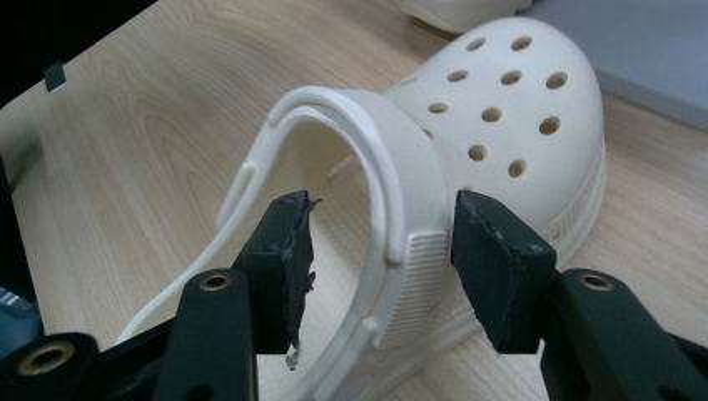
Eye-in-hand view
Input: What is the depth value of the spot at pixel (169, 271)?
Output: About 22.2 cm
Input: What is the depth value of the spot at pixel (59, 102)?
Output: About 35.4 cm
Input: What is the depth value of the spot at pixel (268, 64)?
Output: About 30.1 cm
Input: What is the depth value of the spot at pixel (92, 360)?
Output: About 5.5 cm
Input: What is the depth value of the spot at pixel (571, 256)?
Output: About 16.8 cm
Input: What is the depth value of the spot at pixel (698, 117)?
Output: About 18.1 cm
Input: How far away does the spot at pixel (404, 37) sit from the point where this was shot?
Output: About 27.6 cm
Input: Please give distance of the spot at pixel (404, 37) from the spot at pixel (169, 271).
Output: About 23.3 cm
